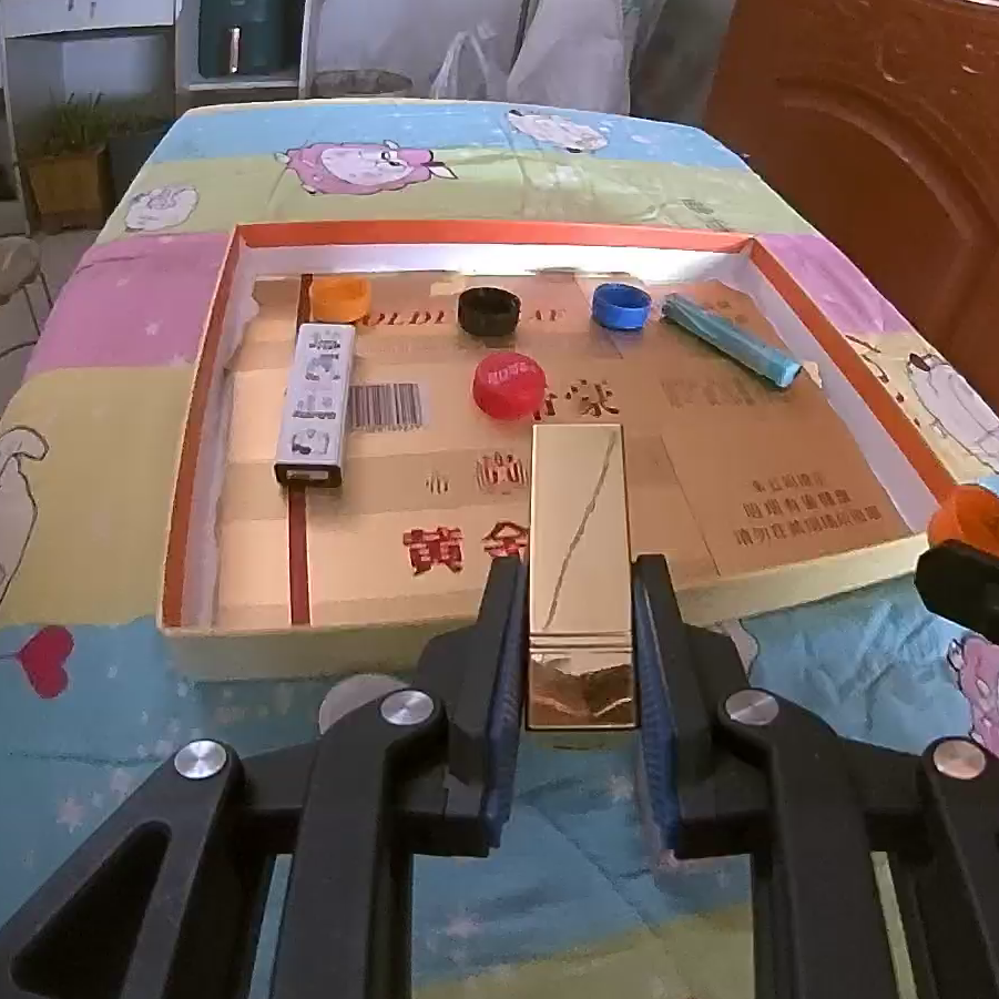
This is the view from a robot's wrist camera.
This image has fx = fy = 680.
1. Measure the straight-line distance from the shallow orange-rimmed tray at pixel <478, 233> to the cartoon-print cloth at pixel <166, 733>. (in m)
~0.278 m
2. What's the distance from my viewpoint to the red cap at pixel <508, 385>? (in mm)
~274 mm
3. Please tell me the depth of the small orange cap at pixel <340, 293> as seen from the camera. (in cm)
~31.3 cm
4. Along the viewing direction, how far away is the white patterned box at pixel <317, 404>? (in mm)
~244 mm
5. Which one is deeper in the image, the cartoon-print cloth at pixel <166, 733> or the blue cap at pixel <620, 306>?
the blue cap
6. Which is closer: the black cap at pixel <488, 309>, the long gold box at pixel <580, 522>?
the long gold box
